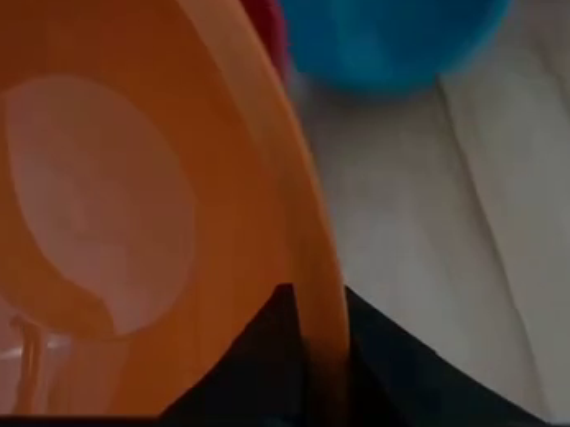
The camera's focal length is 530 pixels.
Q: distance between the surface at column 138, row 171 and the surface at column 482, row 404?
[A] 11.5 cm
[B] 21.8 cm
[A]
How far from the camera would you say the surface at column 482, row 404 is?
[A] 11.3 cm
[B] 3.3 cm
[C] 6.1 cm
[C]
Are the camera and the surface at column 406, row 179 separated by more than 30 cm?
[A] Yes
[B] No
[A]
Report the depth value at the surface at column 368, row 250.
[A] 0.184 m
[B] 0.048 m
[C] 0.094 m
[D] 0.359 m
[D]
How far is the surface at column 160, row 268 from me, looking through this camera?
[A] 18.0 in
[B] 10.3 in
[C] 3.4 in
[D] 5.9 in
[D]
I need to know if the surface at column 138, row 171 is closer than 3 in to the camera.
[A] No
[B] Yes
[A]
